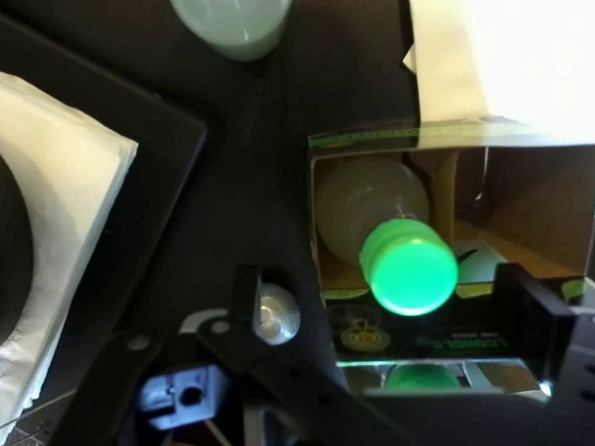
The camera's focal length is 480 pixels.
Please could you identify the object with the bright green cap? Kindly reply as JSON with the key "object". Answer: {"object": "bottle"}
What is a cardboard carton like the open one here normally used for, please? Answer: It is normally used for holding and carrying items such as bottles.
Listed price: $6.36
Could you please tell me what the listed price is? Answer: The listed price is $6.36.
How far apart, point to point, are the spot at 590,151 and the carton @ 418,331? Roughly is fine. Say it as you would aloud. Answer: Four inches
Give me the range from the camera to the spot at 451,264. Roughly is fine. Say it as you would aloud. Answer: Five inches
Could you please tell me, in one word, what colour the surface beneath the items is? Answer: Black
